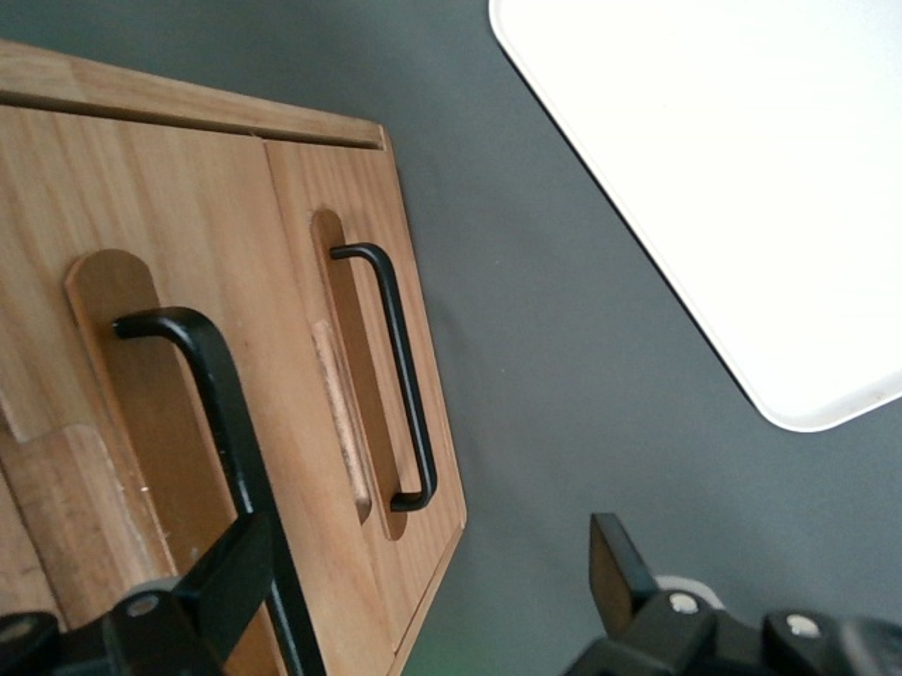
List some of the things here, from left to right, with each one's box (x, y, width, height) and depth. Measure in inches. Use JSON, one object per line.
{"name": "wooden cabinet", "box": [0, 44, 465, 631], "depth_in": 9.3}
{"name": "white tray", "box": [490, 0, 412, 431], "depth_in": 13.6}

